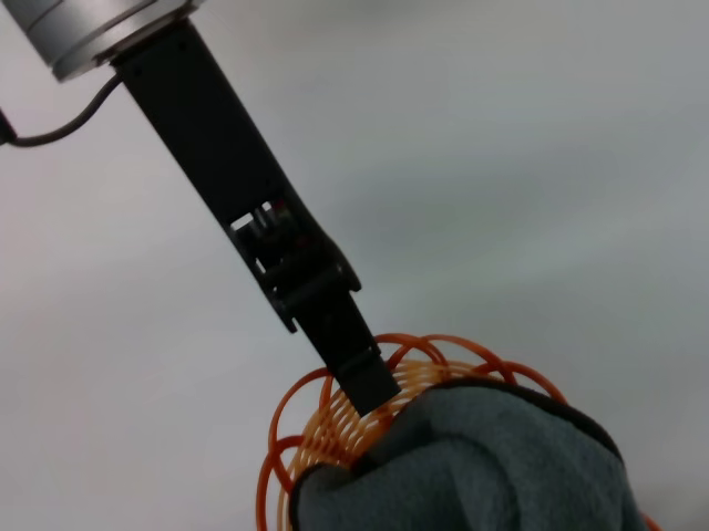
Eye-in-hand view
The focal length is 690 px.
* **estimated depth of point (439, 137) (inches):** 15.3
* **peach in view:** No.
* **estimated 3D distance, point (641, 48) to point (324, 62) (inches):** 7.0
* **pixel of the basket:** (322, 444)
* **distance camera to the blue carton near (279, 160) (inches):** Not in this picture.
